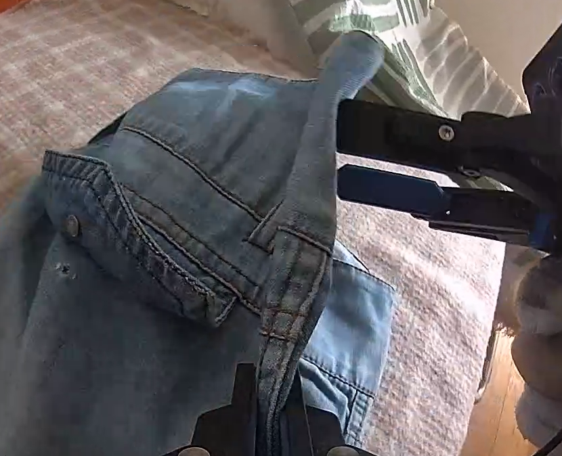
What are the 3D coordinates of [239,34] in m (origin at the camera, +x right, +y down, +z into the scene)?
(-0.047, -0.230, 0.457)

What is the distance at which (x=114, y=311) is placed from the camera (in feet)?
0.541

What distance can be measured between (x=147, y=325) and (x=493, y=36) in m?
1.062

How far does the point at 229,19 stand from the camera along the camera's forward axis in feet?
1.468

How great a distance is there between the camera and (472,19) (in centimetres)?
86.7

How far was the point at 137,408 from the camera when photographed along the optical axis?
145mm

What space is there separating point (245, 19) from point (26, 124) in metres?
0.272

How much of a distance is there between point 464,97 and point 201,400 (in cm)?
74.7

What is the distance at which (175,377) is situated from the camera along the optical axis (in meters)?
0.157

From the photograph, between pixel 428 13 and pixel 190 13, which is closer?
pixel 190 13

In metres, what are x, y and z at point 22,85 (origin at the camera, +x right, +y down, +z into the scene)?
(-0.238, -0.140, 0.324)

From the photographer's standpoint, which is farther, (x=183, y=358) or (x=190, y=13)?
(x=190, y=13)

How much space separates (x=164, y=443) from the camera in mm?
139

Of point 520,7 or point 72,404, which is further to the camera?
point 520,7

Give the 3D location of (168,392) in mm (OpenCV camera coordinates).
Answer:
(-44, 65, 153)

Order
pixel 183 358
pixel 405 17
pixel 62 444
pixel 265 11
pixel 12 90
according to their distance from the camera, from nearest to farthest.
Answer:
1. pixel 62 444
2. pixel 183 358
3. pixel 12 90
4. pixel 265 11
5. pixel 405 17

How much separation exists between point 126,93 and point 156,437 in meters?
0.319

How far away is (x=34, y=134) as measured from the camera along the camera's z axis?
29.3cm

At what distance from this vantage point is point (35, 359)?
0.142 metres

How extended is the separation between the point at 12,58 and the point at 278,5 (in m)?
0.293

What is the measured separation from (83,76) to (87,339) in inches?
12.07

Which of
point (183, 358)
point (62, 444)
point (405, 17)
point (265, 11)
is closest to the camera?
point (62, 444)

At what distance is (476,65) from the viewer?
2.431ft
